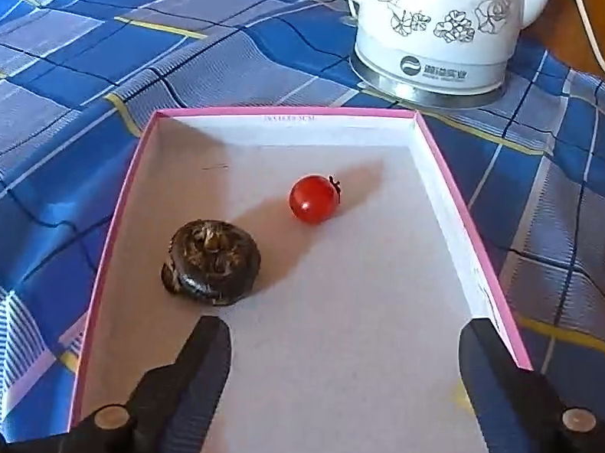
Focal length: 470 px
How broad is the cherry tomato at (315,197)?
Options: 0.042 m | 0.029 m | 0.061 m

0.029 m

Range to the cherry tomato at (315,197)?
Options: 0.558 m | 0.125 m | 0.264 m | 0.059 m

0.264 m

